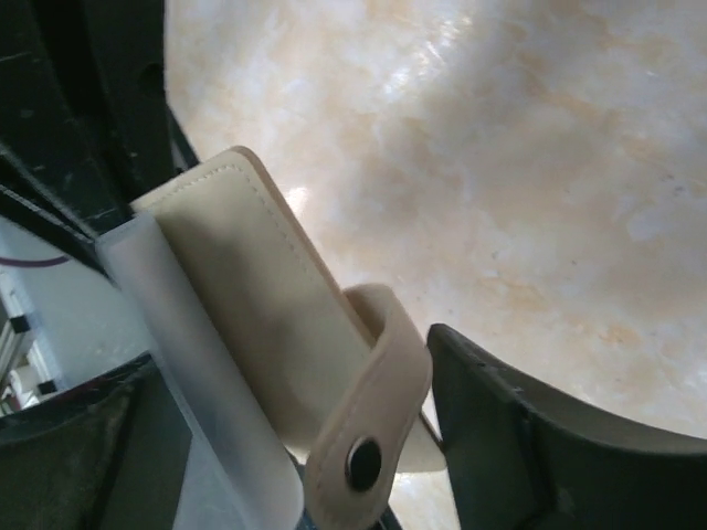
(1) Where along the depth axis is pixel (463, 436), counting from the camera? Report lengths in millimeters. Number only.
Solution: 111
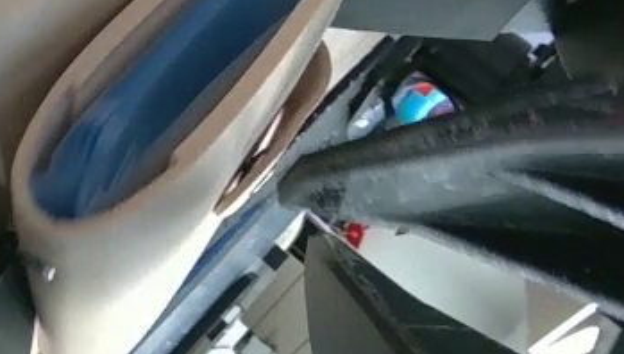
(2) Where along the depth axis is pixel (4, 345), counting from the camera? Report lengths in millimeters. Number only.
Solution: 115
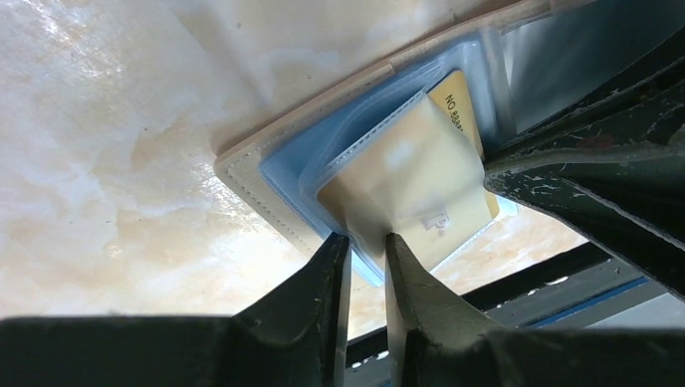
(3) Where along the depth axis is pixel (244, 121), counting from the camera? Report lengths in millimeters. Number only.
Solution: 120
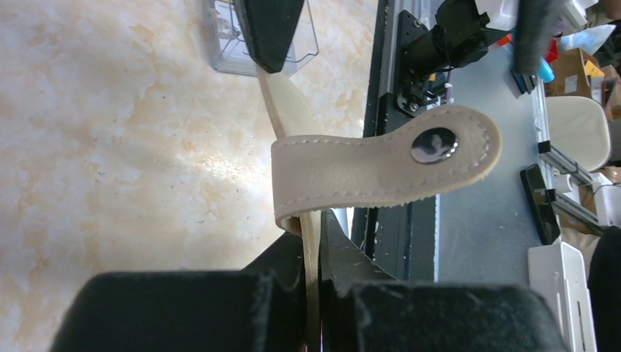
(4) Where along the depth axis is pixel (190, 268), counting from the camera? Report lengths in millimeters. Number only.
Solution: 276
